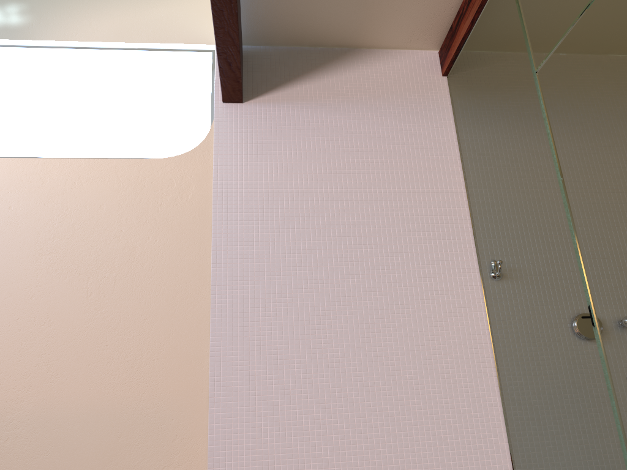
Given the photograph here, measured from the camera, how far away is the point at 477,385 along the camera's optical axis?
80.2 inches

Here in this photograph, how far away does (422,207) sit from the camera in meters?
2.27

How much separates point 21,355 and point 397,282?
4.61ft

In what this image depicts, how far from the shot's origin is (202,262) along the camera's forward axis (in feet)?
6.90

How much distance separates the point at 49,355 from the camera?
1934 millimetres

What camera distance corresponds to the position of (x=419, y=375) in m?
2.03

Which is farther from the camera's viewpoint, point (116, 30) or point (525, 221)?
point (116, 30)

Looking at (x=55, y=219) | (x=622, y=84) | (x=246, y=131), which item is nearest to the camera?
(x=622, y=84)

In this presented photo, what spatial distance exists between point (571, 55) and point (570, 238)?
1.71 feet

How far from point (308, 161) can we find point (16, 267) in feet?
3.97

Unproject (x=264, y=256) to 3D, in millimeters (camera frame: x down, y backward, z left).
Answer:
(0, -2130, 194)

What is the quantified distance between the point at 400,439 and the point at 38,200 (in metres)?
1.66

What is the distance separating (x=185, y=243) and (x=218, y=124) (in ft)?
1.86

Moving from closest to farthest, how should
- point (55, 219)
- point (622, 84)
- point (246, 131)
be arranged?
1. point (622, 84)
2. point (55, 219)
3. point (246, 131)

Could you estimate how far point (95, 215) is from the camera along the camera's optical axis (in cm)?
213

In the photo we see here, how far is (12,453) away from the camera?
5.99 ft

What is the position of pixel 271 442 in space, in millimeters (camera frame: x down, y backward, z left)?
(655, -1910, 148)

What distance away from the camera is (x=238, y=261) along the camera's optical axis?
211 cm

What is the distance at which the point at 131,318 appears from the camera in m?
2.00

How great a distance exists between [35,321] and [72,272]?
8.5 inches

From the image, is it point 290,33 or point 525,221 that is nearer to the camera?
point 525,221

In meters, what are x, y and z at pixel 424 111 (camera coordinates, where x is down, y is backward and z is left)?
(-0.66, -2.47, -0.50)
